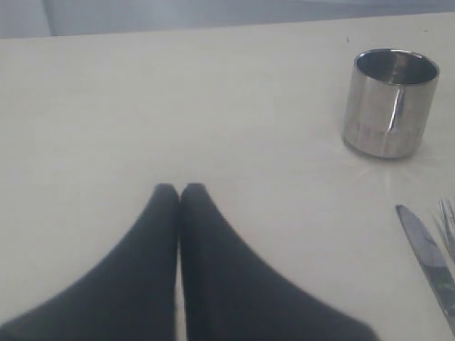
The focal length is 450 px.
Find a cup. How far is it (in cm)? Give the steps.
Position in the image: (386, 133)
Endpoints: (381, 157), (399, 50)
Size in the image = sqrt((399 - 381)^2 + (157 - 50)^2) = 109 px
Physical size ≈ 10.0 cm
Distance from the camera = focal length * physical size / size in the image = 450 * 10.0 / 109 = 41.3 cm
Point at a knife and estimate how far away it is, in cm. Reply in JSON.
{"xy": [431, 261], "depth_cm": 31.5}
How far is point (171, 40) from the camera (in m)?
0.665
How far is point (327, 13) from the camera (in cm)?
87.2
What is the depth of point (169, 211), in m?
0.099
